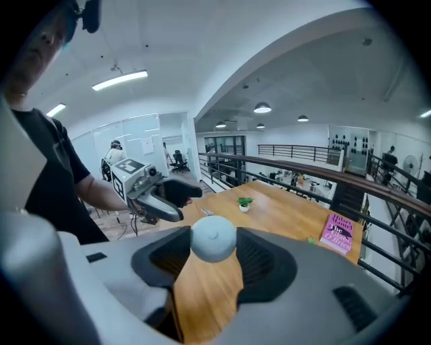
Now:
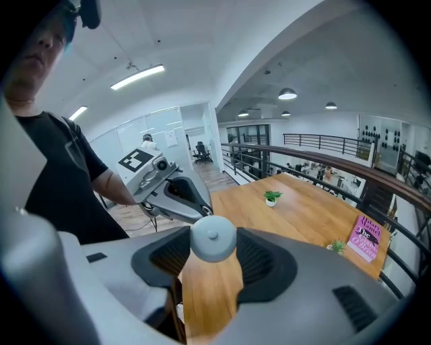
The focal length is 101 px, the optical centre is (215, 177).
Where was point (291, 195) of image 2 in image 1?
[265, 201]
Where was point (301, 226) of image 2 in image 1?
[274, 227]
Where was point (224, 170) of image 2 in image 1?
[201, 179]
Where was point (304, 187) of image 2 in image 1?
[276, 193]
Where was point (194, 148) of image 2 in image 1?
[172, 157]
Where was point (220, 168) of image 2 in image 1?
[197, 177]
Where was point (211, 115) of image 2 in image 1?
[189, 125]
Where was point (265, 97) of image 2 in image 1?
[242, 110]
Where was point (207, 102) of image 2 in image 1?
[186, 111]
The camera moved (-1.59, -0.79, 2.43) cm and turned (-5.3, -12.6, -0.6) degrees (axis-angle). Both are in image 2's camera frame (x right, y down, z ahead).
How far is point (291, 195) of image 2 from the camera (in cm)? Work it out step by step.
Match in image 1: (265, 201)
Lens distortion: too large to triangulate
Depth by eye ≈ 60.0 cm
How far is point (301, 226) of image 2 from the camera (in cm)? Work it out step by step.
Match in image 1: (274, 227)
Lens distortion: too large to triangulate
Depth by eye ≈ 38.2 cm
